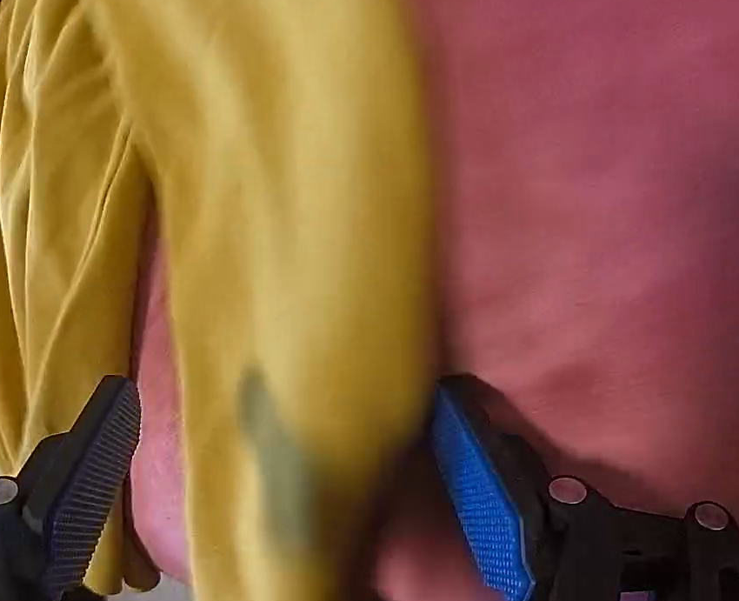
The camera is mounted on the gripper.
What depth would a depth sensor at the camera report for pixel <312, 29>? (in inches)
It's 4.7 inches away.
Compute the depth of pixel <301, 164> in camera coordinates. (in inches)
4.8 inches from the camera.
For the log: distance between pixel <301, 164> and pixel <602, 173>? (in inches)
I'd say 2.6 inches.
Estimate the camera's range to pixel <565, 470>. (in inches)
Pixel <565, 470> sits about 4.0 inches away.
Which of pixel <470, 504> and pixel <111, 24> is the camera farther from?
Pixel <111, 24>.
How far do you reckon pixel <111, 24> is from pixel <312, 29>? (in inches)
The distance is about 3.6 inches.
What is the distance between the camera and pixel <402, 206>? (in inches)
4.5 inches from the camera.
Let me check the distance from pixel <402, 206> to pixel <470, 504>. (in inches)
They're about 2.4 inches apart.
